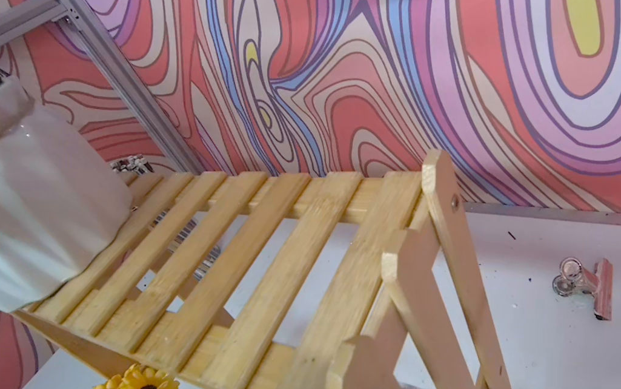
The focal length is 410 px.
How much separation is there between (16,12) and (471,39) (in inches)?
26.02

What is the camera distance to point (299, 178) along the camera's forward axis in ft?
0.698

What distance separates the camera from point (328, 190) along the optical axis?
19.4 cm

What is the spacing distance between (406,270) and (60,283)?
0.201 m

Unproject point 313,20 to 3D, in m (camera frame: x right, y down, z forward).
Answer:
(0.008, -0.209, 0.539)

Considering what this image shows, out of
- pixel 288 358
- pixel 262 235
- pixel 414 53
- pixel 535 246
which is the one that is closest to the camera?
pixel 288 358

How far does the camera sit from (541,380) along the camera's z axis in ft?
1.114

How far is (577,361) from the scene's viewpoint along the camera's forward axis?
33.5cm

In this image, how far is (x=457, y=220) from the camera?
160 millimetres

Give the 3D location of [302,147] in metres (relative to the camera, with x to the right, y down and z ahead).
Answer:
(-0.009, -0.074, 0.710)

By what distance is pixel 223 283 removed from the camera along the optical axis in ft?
0.600

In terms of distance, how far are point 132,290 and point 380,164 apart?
46.3 centimetres

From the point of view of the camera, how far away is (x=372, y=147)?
61.8 centimetres

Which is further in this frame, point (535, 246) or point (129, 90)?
point (129, 90)

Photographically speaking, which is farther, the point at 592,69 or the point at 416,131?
the point at 416,131

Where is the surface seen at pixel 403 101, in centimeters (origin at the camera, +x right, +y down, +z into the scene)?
(12.7, -11.5, 53.3)

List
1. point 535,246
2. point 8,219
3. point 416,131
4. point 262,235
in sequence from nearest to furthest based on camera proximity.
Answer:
point 262,235, point 8,219, point 535,246, point 416,131

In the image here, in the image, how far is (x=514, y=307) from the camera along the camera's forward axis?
1.316 ft

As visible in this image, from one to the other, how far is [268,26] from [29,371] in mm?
650

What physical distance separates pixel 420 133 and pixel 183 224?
38.7cm

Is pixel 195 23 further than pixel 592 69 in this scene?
Yes

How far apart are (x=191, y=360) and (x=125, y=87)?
756mm

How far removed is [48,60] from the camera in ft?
2.479
